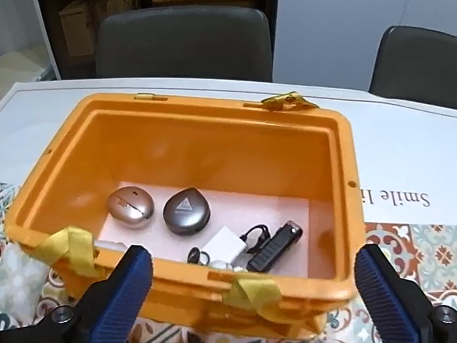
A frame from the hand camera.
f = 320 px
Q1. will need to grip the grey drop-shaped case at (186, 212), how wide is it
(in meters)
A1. 0.055m

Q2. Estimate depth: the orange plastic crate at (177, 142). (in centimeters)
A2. 35.2cm

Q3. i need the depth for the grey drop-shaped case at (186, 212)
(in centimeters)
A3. 35.7cm

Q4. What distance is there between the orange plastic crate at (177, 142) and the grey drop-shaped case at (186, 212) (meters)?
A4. 0.080m

